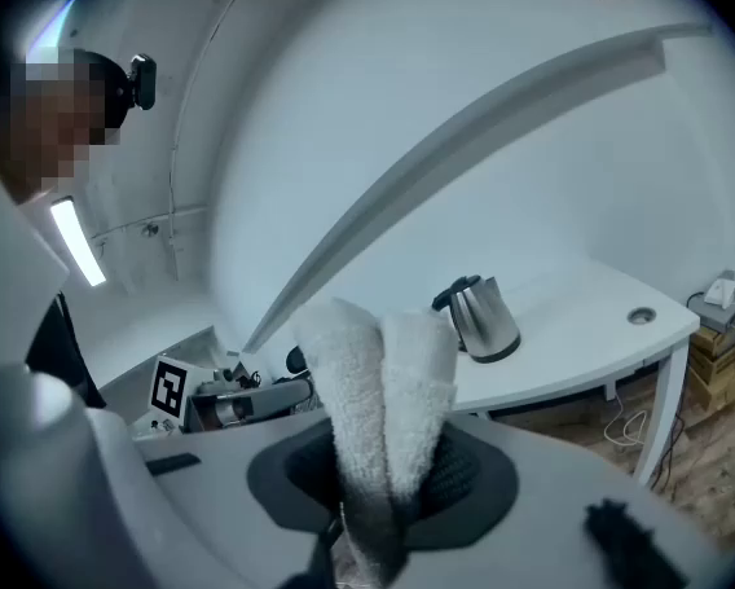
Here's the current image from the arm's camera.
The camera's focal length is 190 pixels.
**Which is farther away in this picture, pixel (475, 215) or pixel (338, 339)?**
pixel (475, 215)

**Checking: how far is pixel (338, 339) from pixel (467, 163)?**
about 91.0 cm

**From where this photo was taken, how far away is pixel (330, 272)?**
about 130.5 cm

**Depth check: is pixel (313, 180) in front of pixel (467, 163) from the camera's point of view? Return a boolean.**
false

